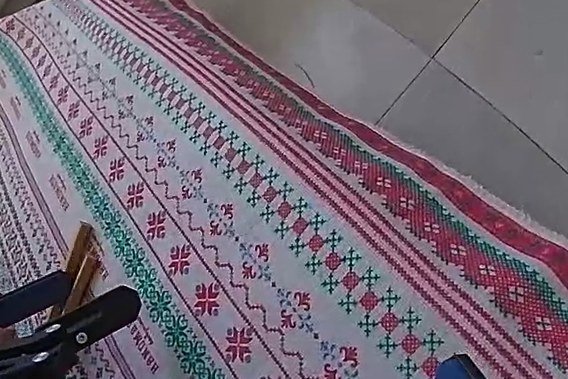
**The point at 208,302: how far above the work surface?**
~0.0 inches.

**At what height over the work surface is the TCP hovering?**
~3.0 inches.

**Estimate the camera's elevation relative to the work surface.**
~6.9 inches.

